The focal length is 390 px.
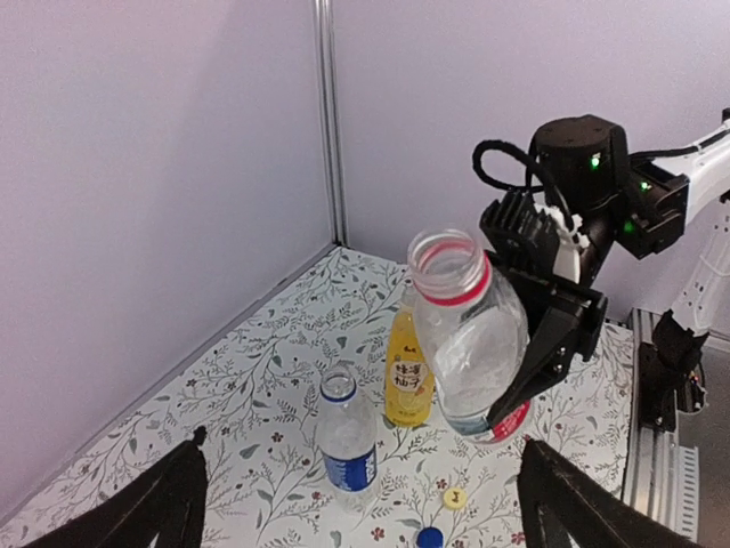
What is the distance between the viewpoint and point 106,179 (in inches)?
18.06

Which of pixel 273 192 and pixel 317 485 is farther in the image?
pixel 273 192

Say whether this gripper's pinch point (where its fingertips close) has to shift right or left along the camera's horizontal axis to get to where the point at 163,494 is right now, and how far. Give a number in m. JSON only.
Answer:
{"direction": "left", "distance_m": 0.044}

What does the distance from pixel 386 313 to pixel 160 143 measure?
0.50 m

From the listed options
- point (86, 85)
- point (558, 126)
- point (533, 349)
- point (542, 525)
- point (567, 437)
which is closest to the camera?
point (542, 525)

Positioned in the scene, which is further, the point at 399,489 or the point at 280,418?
the point at 280,418

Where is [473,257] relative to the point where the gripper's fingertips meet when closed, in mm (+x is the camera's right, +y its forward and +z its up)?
(45, 58, 56)

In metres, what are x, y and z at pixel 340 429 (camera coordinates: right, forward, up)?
(-0.018, 0.318, -0.139)

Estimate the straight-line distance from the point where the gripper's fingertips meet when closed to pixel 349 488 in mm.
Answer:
334

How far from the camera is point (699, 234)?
549 millimetres

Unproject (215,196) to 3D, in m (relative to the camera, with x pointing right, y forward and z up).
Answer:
(-0.257, 0.646, 0.127)

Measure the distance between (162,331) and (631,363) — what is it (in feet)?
2.73

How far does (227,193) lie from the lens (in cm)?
67.1

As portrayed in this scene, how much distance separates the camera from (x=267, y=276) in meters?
0.82

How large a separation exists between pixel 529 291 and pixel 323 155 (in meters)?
0.74

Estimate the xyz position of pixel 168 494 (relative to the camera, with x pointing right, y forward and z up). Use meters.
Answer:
(-0.044, 0.071, -0.051)

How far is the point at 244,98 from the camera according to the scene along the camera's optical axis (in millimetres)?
639

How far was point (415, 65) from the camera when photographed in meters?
0.70

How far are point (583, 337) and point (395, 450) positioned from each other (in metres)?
0.34

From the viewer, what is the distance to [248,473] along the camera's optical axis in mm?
461

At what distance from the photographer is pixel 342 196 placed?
963mm

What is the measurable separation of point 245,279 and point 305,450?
1.274 ft

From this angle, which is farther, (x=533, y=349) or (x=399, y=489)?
(x=399, y=489)

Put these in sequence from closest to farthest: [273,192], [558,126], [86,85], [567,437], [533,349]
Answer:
[533,349], [558,126], [86,85], [567,437], [273,192]

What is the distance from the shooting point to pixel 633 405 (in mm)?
494

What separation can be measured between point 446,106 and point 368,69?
0.19 metres

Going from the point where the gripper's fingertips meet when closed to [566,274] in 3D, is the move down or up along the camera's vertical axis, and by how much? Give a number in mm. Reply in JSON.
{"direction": "up", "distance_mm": 48}
